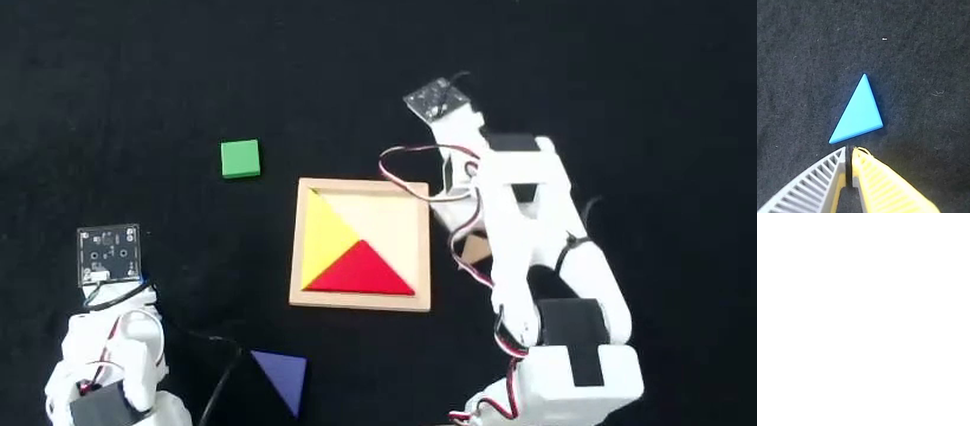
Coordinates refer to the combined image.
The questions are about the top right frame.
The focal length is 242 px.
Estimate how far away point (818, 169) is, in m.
0.111
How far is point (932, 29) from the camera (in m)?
0.151
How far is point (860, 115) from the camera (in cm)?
13.9
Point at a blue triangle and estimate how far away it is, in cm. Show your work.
Position in the image: (857, 111)
Endpoints: (846, 107), (882, 126)
Size in pixels = sqrt((882 - 846)**2 + (126 - 107)**2) = 41 px
Actual size ~ 2.4 cm
Distance = focal length * actual size / size in pixels = 242 * 2.4 / 41 = 14.2 cm
